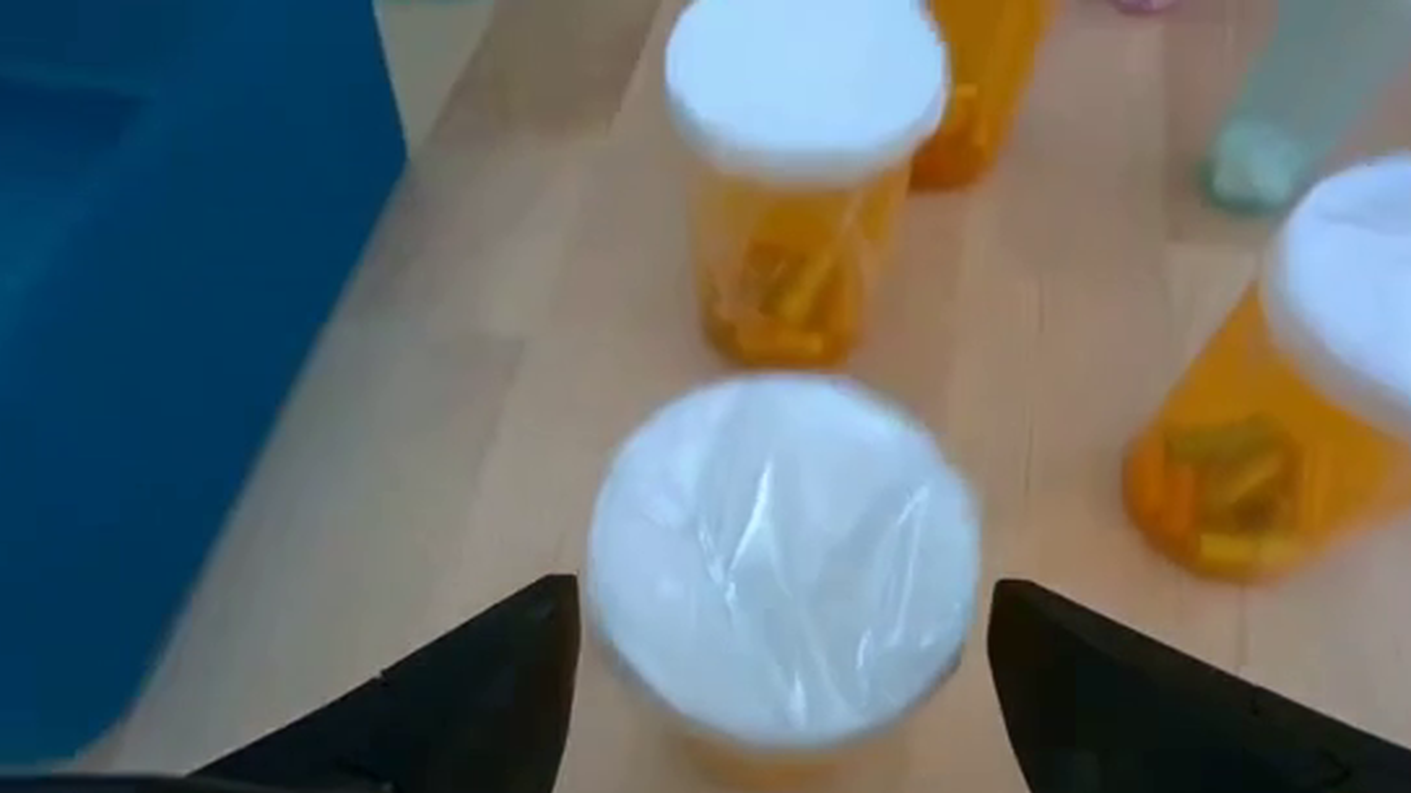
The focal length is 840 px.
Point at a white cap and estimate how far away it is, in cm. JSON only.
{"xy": [786, 521], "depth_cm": 10.0}
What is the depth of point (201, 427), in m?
0.157
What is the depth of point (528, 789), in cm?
9.0
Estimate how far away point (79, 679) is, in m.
0.141
